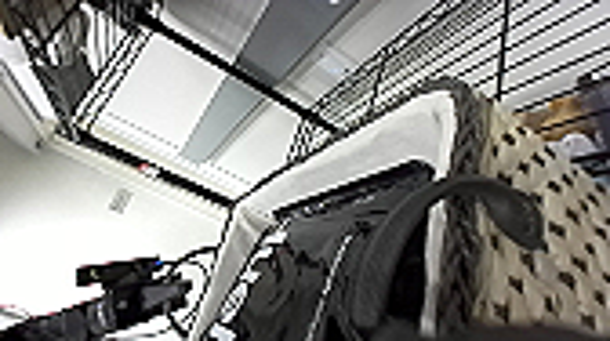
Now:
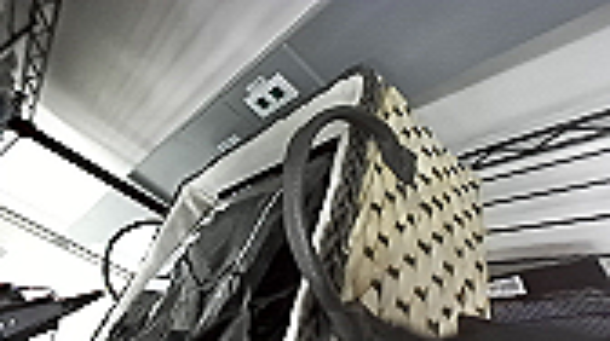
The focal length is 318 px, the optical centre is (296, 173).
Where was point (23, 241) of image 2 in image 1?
[143, 184]
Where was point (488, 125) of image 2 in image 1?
out of view
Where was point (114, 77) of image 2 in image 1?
out of view
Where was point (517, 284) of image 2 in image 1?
out of view
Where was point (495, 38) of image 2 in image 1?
out of view
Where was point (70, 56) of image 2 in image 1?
out of view
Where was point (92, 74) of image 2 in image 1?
out of view
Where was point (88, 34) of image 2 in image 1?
out of view
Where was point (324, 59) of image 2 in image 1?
out of view
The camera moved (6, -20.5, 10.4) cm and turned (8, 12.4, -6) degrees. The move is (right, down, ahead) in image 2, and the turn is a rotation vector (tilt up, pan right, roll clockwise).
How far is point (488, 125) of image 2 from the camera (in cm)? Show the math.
In image 1: out of view, so can't triangulate
Depth by eye ≈ 36.7 cm
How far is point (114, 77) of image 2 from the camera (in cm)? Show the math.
In image 1: out of view, so can't triangulate
Depth by eye ≈ 50.6 cm
